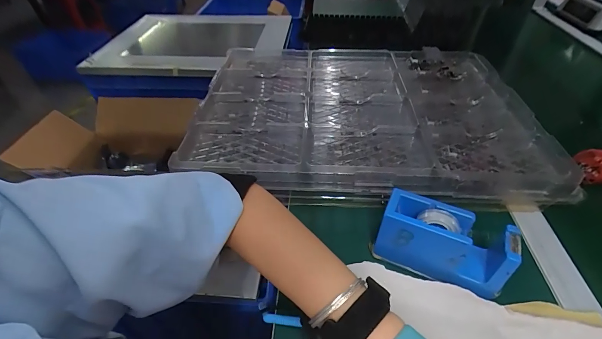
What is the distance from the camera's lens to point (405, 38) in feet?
2.82

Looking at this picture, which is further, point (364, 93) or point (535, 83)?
point (535, 83)

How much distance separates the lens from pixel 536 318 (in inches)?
12.22

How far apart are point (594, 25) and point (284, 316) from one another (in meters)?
1.15

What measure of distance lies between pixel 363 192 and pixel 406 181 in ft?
0.18

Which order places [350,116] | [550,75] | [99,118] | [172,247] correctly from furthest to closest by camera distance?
[550,75]
[99,118]
[350,116]
[172,247]

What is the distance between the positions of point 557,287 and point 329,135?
1.153 ft

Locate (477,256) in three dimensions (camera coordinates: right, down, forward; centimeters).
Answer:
(19.2, 9.5, 34.1)

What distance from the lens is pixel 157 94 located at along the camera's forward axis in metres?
0.84

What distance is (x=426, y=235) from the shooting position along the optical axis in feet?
1.04

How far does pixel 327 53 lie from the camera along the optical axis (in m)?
0.69

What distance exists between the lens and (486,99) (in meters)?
0.55

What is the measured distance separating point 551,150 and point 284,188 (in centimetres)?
39.1

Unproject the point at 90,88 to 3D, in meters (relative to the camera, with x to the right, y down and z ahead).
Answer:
(-0.574, -0.220, 0.852)

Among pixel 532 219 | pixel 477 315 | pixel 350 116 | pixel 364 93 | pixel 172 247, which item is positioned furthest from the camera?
pixel 364 93

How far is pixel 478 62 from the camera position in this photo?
63.6cm

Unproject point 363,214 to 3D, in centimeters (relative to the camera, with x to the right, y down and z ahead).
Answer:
(8.8, 6.4, 43.7)

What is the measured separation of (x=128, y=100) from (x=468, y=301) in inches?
34.34

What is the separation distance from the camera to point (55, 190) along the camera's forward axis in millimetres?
202

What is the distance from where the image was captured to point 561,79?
1.01 m

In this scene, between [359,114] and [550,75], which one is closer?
[359,114]

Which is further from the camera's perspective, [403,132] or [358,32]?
[358,32]

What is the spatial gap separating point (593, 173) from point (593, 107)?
33.09 inches
